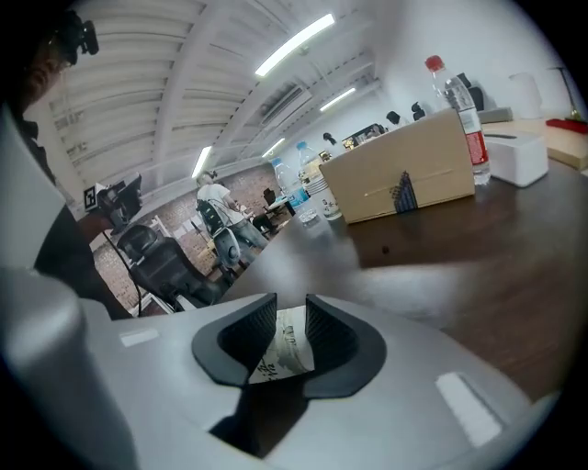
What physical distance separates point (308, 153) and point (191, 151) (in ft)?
11.96

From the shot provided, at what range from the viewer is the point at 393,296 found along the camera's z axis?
0.11 metres

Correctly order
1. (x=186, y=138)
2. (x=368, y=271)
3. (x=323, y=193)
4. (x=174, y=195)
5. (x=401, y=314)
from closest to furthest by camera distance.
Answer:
(x=401, y=314) → (x=368, y=271) → (x=323, y=193) → (x=186, y=138) → (x=174, y=195)

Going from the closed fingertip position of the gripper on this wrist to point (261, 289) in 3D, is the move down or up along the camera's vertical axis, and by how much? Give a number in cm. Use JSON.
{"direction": "down", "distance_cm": 6.4}

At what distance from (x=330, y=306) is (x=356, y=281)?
88 millimetres

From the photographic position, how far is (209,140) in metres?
2.71

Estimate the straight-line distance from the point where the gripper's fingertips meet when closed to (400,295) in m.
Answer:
0.11

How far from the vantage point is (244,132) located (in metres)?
3.21

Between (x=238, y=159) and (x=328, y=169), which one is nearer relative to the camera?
(x=328, y=169)

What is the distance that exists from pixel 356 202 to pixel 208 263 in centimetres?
397.9

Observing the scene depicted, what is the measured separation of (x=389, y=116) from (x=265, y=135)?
3.35 m

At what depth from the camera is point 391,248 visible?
0.16 meters

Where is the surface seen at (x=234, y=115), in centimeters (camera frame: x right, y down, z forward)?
(-128.3, -246.8, 236.7)

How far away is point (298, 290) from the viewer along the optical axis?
19.6cm

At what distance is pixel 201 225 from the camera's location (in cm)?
337.2

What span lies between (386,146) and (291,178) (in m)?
0.28

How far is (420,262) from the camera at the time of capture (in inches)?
4.65

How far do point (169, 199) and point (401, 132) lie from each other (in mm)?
4273

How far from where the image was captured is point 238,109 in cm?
226.7

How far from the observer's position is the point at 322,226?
0.35 metres

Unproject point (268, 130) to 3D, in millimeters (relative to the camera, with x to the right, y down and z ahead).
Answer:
(-742, -2901, 3565)

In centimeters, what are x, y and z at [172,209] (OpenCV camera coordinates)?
(-311.3, -48.3, 285.4)

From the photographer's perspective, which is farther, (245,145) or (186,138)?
(245,145)

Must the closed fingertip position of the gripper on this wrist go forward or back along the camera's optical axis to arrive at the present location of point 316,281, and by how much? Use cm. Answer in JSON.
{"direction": "forward", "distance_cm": 8.5}

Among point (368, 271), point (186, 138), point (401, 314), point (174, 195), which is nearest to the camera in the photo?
point (401, 314)

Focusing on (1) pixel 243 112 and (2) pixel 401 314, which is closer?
(2) pixel 401 314

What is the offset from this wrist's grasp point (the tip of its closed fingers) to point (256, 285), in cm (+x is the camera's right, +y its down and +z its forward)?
(-6.9, 6.5, 16.0)
